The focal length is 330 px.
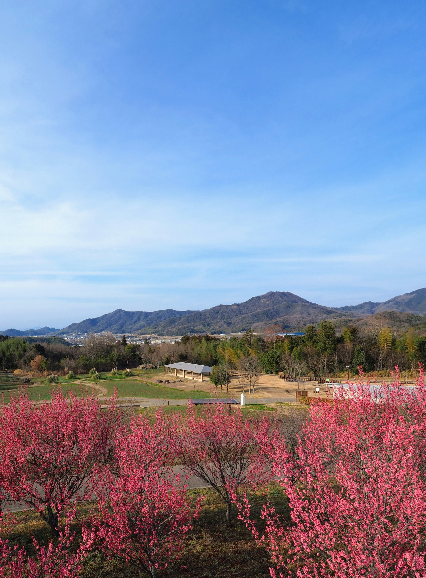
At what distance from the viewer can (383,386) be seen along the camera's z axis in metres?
10.6

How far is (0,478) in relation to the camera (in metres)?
8.17

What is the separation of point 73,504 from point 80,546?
99 centimetres

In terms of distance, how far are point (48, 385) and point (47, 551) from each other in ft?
132

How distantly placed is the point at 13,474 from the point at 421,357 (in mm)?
51317

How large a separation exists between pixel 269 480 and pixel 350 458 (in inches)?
208

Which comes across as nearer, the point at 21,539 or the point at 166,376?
the point at 21,539

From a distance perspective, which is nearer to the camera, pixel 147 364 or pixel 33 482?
pixel 33 482

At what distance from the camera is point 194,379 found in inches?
1932

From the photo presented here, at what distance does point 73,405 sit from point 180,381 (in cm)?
3776

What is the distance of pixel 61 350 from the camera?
72062 mm

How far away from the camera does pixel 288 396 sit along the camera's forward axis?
35250mm

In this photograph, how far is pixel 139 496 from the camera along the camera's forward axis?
21.2 feet

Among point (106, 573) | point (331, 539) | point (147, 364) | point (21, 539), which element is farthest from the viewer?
point (147, 364)

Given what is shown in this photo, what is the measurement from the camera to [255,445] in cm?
1163

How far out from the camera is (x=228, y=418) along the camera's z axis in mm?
10680

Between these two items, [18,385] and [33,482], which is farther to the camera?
[18,385]

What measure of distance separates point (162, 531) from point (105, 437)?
4561mm

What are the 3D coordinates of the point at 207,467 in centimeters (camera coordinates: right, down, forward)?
(-15, 527, 968)

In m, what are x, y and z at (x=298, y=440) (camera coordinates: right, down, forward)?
(2.62, 4.64, 10.02)

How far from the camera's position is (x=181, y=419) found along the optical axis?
484 inches

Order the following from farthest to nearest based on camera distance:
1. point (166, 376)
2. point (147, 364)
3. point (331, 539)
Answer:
point (147, 364) > point (166, 376) > point (331, 539)

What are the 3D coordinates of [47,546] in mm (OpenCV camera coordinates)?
(-4528, 7041, 8945)
